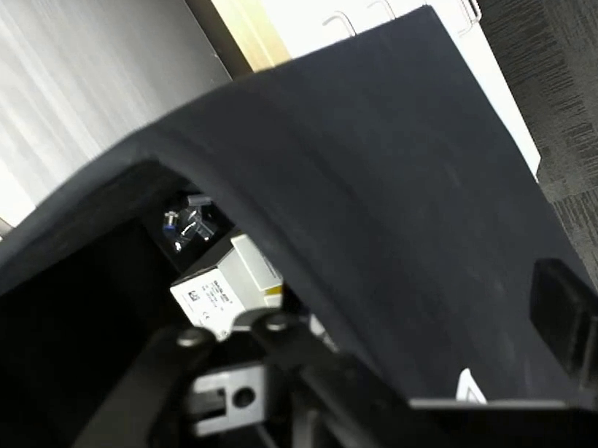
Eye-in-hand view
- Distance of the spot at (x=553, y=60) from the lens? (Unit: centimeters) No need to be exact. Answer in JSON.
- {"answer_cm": 120}
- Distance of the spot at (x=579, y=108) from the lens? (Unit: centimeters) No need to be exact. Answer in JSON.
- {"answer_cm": 122}
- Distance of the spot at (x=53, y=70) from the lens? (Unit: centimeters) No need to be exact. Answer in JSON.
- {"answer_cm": 59}
